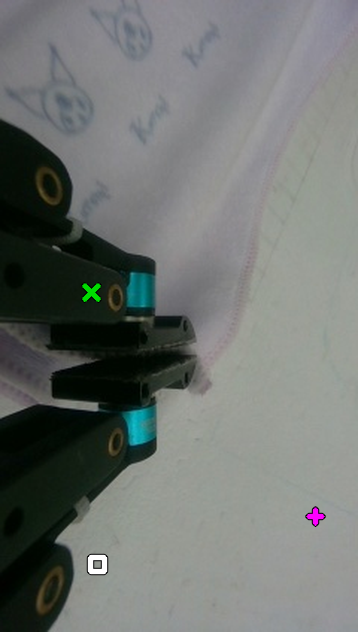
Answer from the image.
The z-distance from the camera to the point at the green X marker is 6.3 cm.
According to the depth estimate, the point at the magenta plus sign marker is 18.8 cm from the camera.
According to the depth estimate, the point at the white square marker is 12.5 cm from the camera.
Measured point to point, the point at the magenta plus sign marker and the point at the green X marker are 20.0 cm apart.
